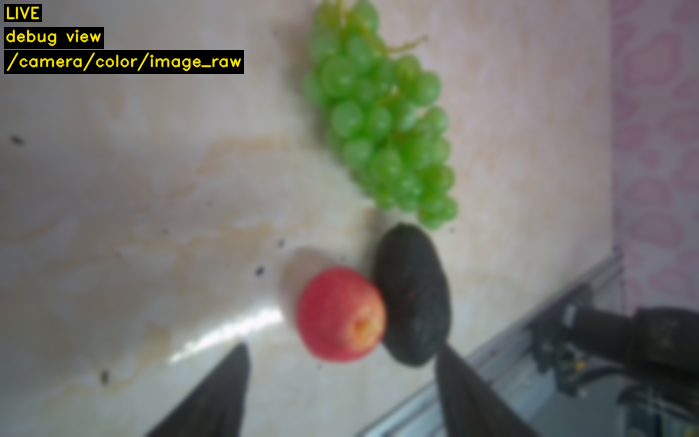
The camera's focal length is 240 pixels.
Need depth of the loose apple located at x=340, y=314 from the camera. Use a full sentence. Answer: Measured from the camera, the loose apple located at x=340, y=314 is 13.4cm away.
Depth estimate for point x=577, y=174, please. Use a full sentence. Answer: Point x=577, y=174 has a depth from the camera of 40.7cm.
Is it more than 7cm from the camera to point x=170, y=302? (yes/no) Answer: yes
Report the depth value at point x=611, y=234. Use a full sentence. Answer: Point x=611, y=234 appears at a camera distance of 50.4cm.
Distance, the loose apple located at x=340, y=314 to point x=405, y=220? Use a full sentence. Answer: Between the loose apple located at x=340, y=314 and point x=405, y=220, the distance is 11.0cm.
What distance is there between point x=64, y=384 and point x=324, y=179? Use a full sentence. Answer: The real-world distance between point x=64, y=384 and point x=324, y=179 is approximately 16.3cm.
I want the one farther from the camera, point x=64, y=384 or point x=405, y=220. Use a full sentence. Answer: Between point x=405, y=220 and point x=64, y=384, the one that lies farther from the camera is point x=405, y=220.
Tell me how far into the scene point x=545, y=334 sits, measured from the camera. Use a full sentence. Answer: From the viewpoint of this photo, point x=545, y=334 is 33.6cm away.
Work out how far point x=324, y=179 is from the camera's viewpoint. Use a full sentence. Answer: The photo places point x=324, y=179 at a depth of 17.6cm.
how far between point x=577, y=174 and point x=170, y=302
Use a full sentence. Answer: The Euclidean distance from point x=577, y=174 to point x=170, y=302 measures 57.0cm.
